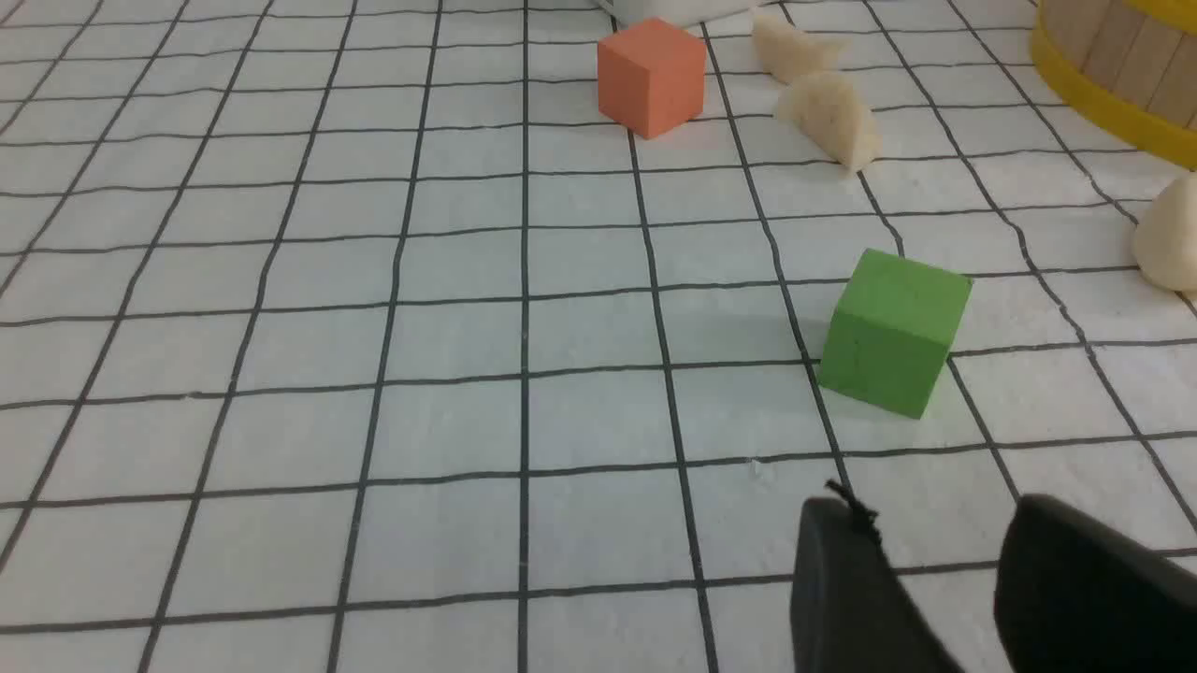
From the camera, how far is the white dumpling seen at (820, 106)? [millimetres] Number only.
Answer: 381
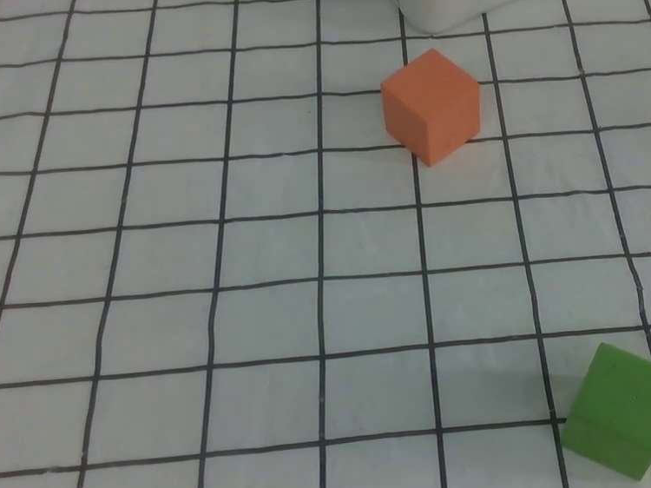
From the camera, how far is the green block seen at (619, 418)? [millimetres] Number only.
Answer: 289
